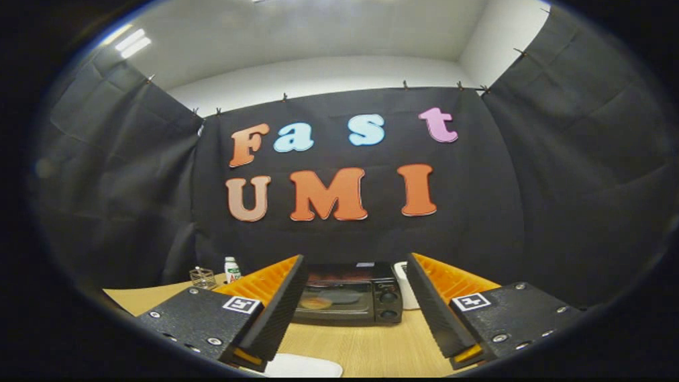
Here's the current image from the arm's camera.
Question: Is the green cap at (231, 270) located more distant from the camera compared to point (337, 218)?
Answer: No.

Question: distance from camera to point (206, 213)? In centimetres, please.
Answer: 112.9 centimetres.

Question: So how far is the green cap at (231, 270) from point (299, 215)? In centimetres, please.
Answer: 45.1 centimetres.

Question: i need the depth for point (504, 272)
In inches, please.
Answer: 30.1 inches.

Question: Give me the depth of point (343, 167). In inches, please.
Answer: 41.2 inches.

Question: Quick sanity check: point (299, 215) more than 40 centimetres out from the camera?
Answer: Yes.

